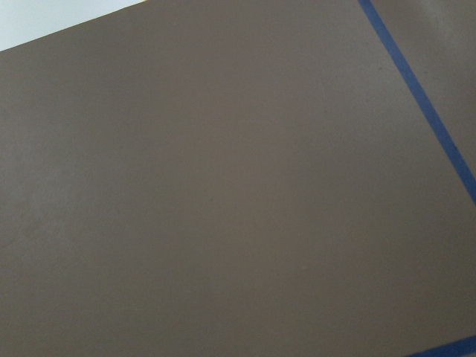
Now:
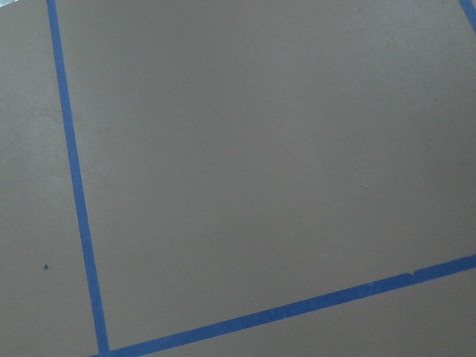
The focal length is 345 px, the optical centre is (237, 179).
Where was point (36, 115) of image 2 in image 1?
out of view
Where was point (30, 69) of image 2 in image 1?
out of view
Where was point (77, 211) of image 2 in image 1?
out of view
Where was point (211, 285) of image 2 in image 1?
out of view
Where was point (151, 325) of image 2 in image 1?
out of view
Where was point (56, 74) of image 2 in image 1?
out of view
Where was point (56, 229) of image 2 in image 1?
out of view
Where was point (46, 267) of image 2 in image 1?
out of view
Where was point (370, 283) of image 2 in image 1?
out of view
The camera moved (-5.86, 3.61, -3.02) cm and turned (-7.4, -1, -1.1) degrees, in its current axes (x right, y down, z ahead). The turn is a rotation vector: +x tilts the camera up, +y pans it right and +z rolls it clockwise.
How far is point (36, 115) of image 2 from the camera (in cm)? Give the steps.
In image 1: out of view, so can't triangulate
Depth ≈ 35.9 cm
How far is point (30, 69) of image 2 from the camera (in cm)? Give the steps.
In image 1: out of view, so can't triangulate
Depth ≈ 37.3 cm
